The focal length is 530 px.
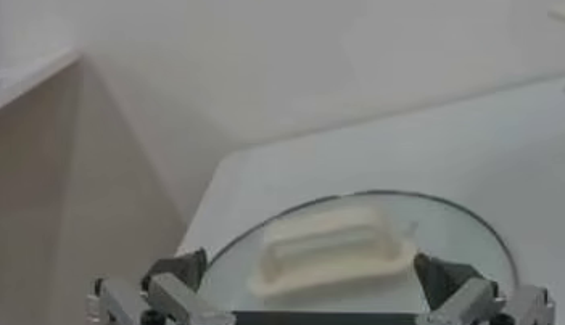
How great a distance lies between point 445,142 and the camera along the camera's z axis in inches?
24.26

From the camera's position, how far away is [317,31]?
70.1 centimetres

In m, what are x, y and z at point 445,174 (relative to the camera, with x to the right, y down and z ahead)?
(0.172, 0.012, 0.558)

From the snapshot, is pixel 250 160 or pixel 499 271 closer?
pixel 499 271

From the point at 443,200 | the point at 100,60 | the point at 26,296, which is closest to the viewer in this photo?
the point at 443,200

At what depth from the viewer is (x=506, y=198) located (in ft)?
1.617

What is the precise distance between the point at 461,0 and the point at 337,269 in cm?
42.4

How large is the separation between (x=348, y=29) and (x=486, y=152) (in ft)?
0.807

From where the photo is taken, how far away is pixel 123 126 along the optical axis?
799 mm

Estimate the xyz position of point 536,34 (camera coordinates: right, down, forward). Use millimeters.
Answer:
(329, -165, 666)

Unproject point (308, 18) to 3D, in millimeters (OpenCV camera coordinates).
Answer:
(35, -192, 696)

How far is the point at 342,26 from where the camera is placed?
69.5 cm

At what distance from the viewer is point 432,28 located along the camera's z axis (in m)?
0.680

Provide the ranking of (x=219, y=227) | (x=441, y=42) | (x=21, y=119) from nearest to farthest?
(x=219, y=227) < (x=441, y=42) < (x=21, y=119)

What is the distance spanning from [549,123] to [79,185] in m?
0.685

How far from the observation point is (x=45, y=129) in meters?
0.818

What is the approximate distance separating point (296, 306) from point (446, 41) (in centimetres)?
42.9

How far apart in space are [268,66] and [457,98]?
26.4cm

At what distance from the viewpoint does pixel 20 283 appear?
95.9 centimetres

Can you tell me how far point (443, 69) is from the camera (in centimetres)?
70.1

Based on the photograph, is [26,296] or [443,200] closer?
[443,200]

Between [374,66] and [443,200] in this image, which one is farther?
[374,66]

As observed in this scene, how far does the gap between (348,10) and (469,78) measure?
0.186m
